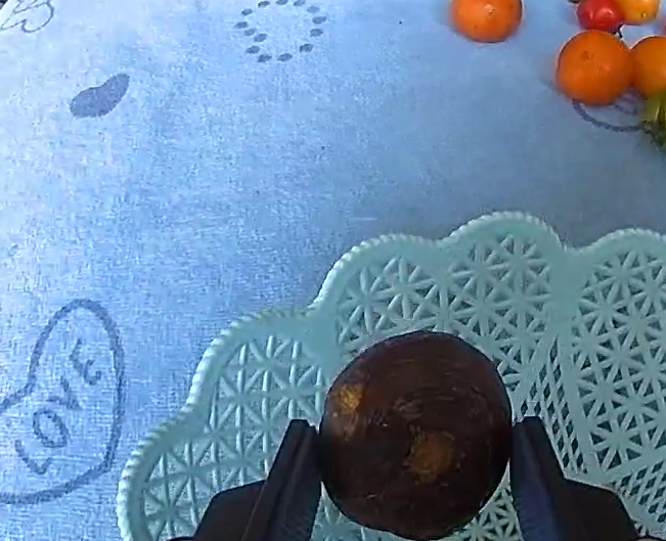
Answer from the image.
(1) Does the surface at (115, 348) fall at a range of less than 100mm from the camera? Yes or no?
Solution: no
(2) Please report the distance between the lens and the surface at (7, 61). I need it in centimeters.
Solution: approximately 33.8cm
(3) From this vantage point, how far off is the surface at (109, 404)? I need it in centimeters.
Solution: approximately 20.6cm
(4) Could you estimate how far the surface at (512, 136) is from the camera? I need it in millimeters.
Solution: approximately 278mm
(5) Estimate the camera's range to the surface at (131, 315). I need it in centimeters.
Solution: approximately 22.8cm
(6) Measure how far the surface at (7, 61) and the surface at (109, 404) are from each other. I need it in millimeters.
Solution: approximately 251mm
